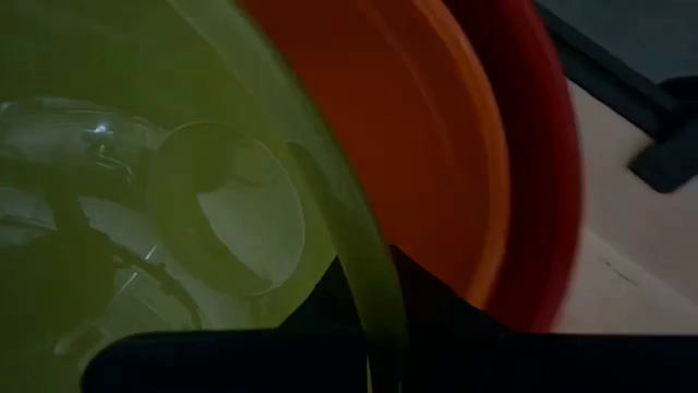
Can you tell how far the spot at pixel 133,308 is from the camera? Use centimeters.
15.3

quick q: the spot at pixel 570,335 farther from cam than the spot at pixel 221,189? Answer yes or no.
No.

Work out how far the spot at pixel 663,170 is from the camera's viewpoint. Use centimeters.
19.2

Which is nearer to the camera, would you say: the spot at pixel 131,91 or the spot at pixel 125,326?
spot at pixel 131,91

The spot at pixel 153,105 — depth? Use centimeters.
13.0

